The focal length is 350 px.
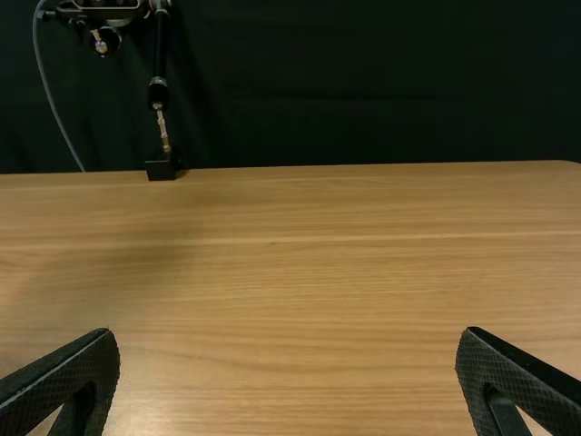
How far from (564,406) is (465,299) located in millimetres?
296

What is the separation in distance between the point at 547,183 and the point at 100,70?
0.783 m

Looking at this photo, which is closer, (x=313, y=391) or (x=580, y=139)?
(x=313, y=391)

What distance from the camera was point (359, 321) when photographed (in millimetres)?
307

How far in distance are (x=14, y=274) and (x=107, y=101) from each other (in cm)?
41.6

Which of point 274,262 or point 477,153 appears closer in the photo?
point 274,262

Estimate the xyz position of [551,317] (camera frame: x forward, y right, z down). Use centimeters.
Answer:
(30.1, 23.1, 8.5)

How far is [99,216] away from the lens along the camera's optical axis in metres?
0.487

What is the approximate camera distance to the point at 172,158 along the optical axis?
0.600 metres

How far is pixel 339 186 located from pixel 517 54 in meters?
0.408

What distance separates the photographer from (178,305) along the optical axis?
332 millimetres

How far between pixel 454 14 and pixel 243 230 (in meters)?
0.513

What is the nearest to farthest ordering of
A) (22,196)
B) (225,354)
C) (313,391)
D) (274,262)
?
(313,391), (225,354), (274,262), (22,196)

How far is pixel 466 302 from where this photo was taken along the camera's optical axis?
32.0 centimetres

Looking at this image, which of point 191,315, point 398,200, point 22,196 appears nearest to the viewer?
point 191,315

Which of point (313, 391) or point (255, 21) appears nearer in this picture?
point (313, 391)

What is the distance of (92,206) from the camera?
51.6 cm

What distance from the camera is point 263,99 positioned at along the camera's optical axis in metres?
0.673

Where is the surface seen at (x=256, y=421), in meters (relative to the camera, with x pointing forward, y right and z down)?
(0.233, -0.019, 0.135)

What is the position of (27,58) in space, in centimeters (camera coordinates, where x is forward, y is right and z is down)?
(64.6, -47.7, -29.9)

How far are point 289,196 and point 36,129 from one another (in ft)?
1.857

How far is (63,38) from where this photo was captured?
0.627 metres

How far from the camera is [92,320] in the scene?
0.320 m
